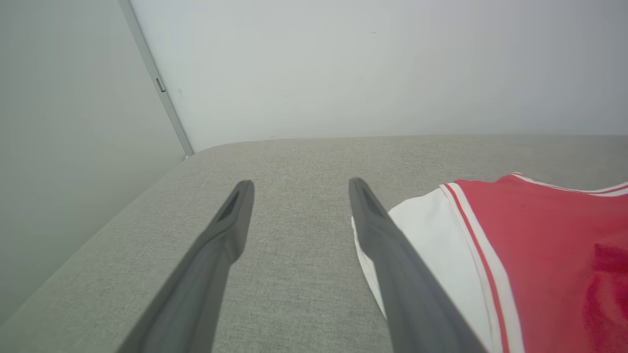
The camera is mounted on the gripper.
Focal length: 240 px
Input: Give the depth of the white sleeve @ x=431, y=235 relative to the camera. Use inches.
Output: About 8.6 in
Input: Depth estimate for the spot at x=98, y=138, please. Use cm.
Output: About 48.6 cm
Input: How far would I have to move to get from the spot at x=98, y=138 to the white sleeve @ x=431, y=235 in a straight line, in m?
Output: About 0.631 m
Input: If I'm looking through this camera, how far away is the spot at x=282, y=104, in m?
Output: About 0.616 m
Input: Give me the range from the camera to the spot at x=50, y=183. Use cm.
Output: About 40.1 cm
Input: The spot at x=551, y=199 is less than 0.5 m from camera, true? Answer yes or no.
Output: Yes
